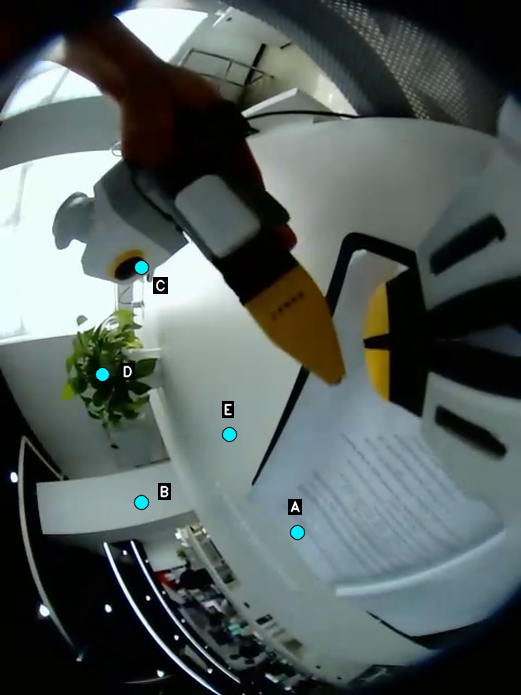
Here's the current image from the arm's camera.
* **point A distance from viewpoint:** 19.0cm
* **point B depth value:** 187.1cm
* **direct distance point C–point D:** 52.4cm
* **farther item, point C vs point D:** Point D
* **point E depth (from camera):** 31.2cm
